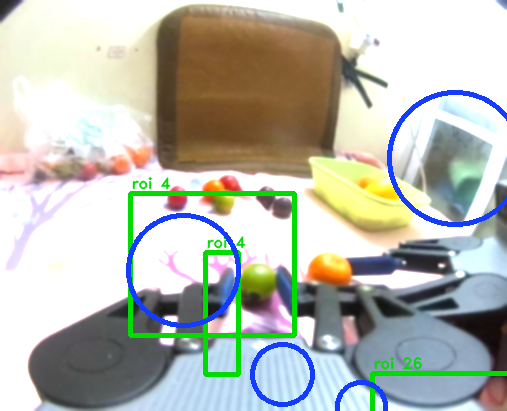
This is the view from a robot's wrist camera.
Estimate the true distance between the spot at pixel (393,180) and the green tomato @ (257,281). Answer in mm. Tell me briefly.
Roughly 275 mm.

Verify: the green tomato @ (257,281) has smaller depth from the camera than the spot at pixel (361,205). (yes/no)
yes

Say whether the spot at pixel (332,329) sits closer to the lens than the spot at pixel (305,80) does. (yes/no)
yes

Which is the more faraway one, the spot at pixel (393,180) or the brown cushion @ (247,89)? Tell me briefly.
It would be the brown cushion @ (247,89).

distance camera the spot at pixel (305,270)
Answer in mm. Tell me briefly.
It's about 203 mm away.

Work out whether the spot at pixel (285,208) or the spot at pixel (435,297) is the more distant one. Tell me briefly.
The spot at pixel (285,208), I'd say.

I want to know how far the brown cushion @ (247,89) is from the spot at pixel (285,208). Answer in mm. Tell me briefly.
Just about 273 mm.

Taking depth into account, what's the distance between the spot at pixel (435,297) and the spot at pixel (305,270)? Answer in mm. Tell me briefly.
It comes to 117 mm.

